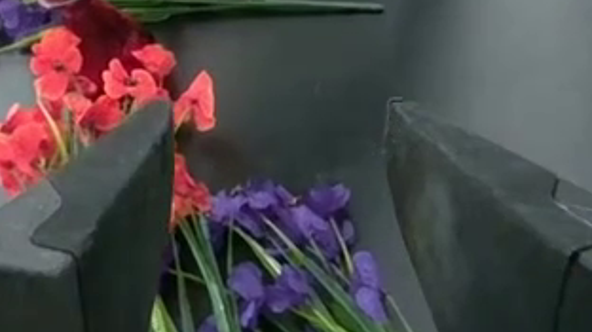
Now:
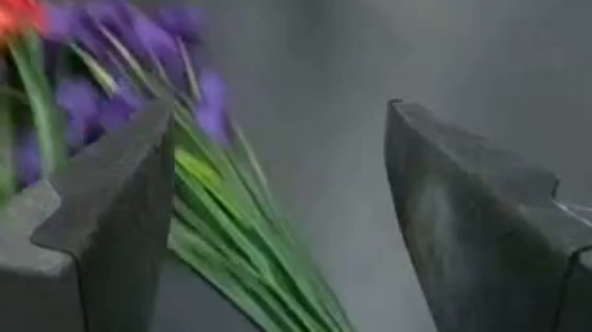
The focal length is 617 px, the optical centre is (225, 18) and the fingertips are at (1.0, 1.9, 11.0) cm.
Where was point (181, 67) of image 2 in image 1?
[335, 246]
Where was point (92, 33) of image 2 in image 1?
[250, 216]
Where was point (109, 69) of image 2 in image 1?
[270, 251]
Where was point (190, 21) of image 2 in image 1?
[338, 200]
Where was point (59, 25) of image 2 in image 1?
[222, 210]
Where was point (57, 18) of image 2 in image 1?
[220, 203]
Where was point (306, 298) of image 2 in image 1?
out of view
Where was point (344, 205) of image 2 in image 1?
out of view
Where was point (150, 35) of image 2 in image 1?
[304, 217]
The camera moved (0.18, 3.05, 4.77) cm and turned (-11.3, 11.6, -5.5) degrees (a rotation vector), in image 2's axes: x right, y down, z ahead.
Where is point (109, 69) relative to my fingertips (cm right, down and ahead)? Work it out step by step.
Match in image 1: (270, 251)
Lens distortion: small
Without the rotation = (270, 251) rotated by (11.3, -11.6, 5.5) degrees = (129, 118)
Shift in y = 118 - 69 = 49 px
Pixels from centre = 118 - 18 = 100 px
Depth = (focal length * move down - pixels from centre * move ahead) / shift = (617 * 3.05 - 100 * 4.77) / 49 = (1881.85 - 477) / 49 = 1404.85 / 49 = 28.7 cm
Right of the camera = (x - centre x) * depth / focal length = (109 - 225) * 28.7 / 617 = -5.4 cm
Down from the camera = (y - centre y) * depth / focal length = (69 - 18) * 28.7 / 617 = 2.4 cm
Offset = (right, down, depth) - fingertips = (-5.4, 2.4, 28.7) - (1.0, 1.9, 11.0) = (-6.4, 0.5, 17.7) cm
Would closing now pinch that exact spot? no
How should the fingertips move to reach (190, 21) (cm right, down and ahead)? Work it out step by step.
Match in image 1: (338, 200)
Lens distortion: small
Without the rotation = (338, 200) rotated by (11.3, -11.6, 5.5) degrees = (198, 75)
Shift in y = 75 - 21 = 54 px
Pixels from centre = 75 - 18 = 57 px
Depth = (focal length * move down - pixels from centre * move ahead) / shift = (617 * 3.05 - 57 * 4.77) / 54 = (1881.85 - 271.89) / 54 = 1609.96 / 54 = 29.8 cm
Right of the camera = (x - centre x) * depth / focal length = (190 - 225) * 29.8 / 617 = -1.7 cm
Down from the camera = (y - centre y) * depth / focal length = (21 - 18) * 29.8 / 617 = 0.1 cm
Offset = (right, down, depth) - fingertips = (-1.7, 0.1, 29.8) - (1.0, 1.9, 11.0) = (-2.7, -1.8, 18.8) cm
Would closing now pinch that exact spot? no
